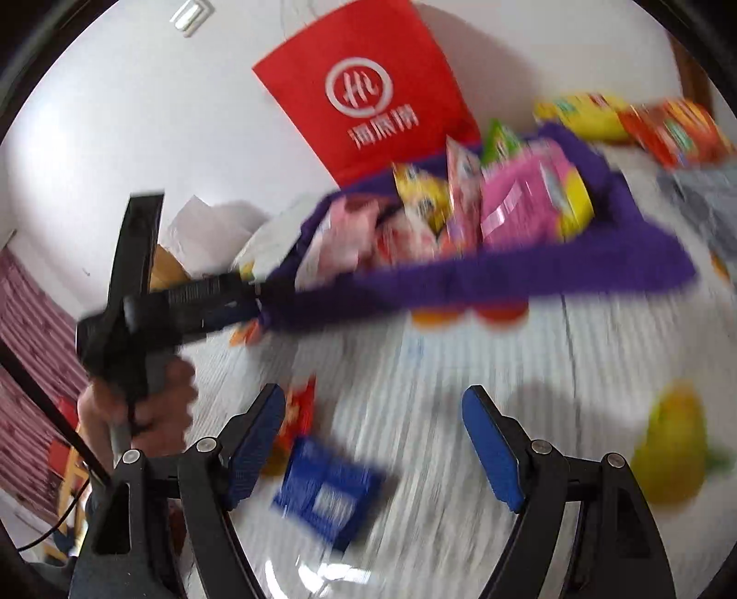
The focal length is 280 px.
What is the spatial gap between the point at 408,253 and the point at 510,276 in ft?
0.30

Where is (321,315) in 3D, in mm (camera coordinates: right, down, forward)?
(-45, 2, 238)

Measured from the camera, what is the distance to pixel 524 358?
14.1 centimetres

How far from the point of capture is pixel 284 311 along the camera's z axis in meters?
0.25

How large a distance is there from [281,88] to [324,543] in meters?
0.47

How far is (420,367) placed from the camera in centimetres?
17.2

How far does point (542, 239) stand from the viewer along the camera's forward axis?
0.501 feet

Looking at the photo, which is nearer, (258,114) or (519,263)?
(519,263)

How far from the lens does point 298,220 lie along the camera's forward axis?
48.6cm

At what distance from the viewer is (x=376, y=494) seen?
0.13 metres

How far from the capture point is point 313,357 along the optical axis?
22.5 cm

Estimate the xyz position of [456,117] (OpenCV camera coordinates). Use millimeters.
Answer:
(103, -247, 284)

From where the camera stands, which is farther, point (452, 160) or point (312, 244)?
point (312, 244)

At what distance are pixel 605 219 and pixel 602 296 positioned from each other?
2.64 inches

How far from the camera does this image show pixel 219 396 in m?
0.25

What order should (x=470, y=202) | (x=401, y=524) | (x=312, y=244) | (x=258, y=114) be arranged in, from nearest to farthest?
(x=401, y=524), (x=470, y=202), (x=312, y=244), (x=258, y=114)

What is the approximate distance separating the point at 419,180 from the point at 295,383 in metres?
0.20

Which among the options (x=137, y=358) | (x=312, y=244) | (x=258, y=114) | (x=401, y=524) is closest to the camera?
(x=401, y=524)

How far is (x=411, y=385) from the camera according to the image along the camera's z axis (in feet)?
0.55

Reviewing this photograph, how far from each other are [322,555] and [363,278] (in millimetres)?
183

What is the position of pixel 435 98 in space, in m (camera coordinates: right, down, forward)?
(0.076, -0.264, 0.268)

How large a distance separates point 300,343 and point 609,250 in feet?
0.81

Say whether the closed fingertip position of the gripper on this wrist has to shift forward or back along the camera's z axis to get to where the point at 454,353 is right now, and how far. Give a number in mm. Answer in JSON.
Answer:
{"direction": "forward", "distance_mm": 38}

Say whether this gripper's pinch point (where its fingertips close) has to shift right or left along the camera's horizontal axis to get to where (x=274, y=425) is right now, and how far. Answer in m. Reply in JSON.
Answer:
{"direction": "left", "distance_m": 0.040}

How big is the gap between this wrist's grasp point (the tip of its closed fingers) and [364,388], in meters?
0.05

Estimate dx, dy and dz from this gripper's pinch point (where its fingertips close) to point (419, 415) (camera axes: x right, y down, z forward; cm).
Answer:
(2.5, 2.1, 2.2)

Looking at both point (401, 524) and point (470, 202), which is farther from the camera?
point (470, 202)
